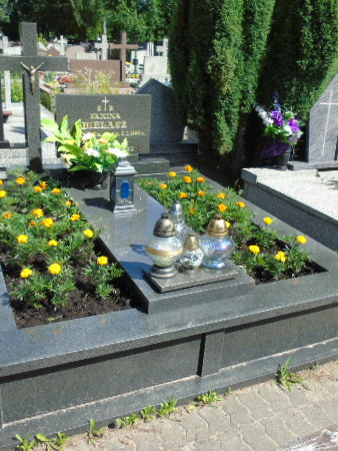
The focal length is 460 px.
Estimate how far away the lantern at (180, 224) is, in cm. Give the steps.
Opposite edges: (176, 199), (183, 244)
True span: about 22.7 cm
Span in the image = sqrt((183 - 176)^2 + (244 - 199)^2) = 46 px
Depth = focal length * true span / span in the image = 460 * 22.7 / 46 = 227.0 cm
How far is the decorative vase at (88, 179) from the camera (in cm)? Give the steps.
Opposite edges: (67, 179), (109, 179)
True span: about 31.6 cm
Span in the image = 109 - 67 = 42 px
Depth = focal length * true span / span in the image = 460 * 31.6 / 42 = 346.1 cm
